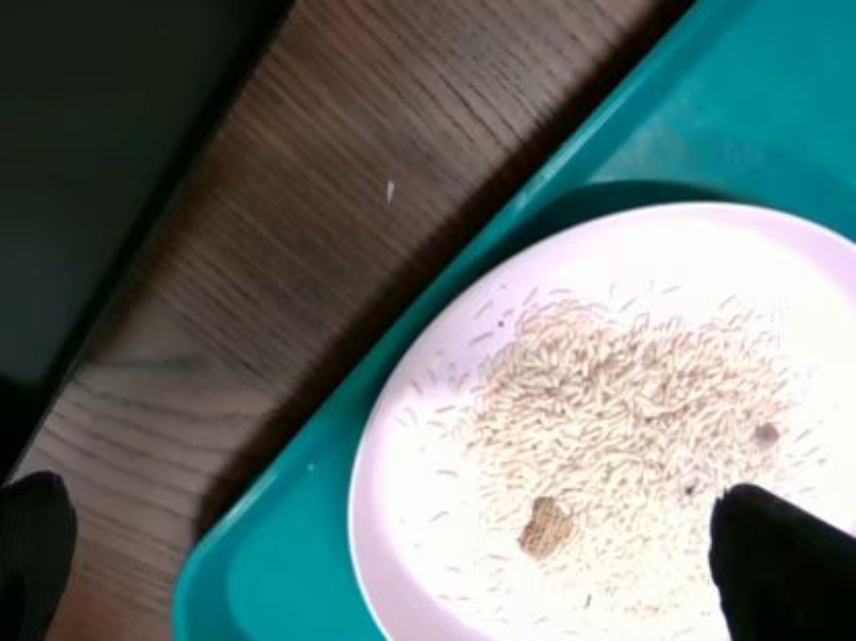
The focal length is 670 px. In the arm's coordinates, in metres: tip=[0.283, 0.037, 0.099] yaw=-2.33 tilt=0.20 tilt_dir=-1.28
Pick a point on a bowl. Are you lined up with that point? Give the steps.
Bowl: pixel (716, 250)
Going straight down, the gripper lands at: (359, 286)
Offset right in the picture: about 0.100 m
Offset up in the picture: about 0.014 m
Picture right, in the arm's axes = (cos(yaw), sin(yaw)) = (cos(-2.33), sin(-2.33)) = (-0.688, -0.725)
Picture up, in the arm's axes = (-sin(yaw), cos(yaw)) = (0.725, -0.688)
Move = offset right * picture right + offset up * picture up = 0.100 * (-0.688, -0.725) + 0.014 * (0.725, -0.688) = (-0.059, -0.082) m
New position = tip + move = (0.283, 0.037) + (-0.059, -0.082) = (0.224, -0.045) m
Distance to move = sqrt((-0.059)^2 + (-0.082)^2) = 0.101 m
Lined up (within 0.02 m)? 0.101 >= 0.02, so no
